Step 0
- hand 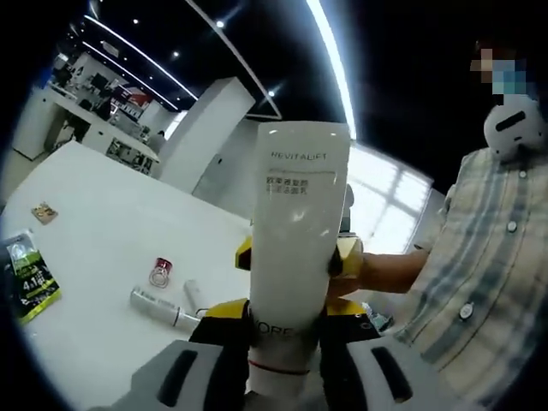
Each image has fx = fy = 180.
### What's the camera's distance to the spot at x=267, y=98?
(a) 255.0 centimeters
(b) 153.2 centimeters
(a) 255.0 centimeters

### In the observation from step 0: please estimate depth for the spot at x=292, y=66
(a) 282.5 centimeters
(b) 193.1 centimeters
(b) 193.1 centimeters

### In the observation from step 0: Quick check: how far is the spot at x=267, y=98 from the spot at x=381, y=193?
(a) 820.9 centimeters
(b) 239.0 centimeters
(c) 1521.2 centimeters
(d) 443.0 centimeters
(b) 239.0 centimeters

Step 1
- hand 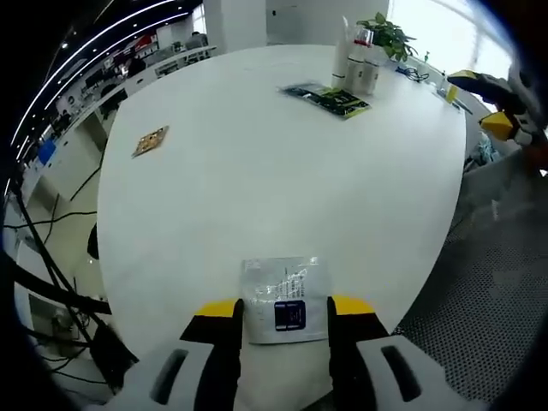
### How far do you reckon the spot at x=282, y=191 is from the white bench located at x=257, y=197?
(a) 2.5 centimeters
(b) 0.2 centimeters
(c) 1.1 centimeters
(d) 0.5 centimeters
(a) 2.5 centimeters

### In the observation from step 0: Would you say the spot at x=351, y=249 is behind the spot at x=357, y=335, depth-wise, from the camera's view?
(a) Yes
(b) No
(a) Yes

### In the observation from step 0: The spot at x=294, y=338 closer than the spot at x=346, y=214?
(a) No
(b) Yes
(b) Yes

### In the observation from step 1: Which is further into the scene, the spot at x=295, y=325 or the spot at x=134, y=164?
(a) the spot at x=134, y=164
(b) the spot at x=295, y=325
(a) the spot at x=134, y=164

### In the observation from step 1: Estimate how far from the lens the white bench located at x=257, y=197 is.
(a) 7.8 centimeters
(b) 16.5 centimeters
(b) 16.5 centimeters

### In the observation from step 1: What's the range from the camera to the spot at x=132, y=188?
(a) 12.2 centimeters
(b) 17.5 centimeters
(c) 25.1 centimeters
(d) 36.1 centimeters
(b) 17.5 centimeters

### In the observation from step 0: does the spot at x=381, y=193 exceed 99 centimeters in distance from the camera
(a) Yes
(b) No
(a) Yes

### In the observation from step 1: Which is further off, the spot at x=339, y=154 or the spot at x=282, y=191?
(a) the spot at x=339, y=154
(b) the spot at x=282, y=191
(a) the spot at x=339, y=154

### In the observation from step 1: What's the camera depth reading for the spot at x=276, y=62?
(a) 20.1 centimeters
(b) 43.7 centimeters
(b) 43.7 centimeters

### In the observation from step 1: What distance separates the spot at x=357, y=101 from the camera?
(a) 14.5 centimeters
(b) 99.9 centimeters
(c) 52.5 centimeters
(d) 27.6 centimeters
(d) 27.6 centimeters

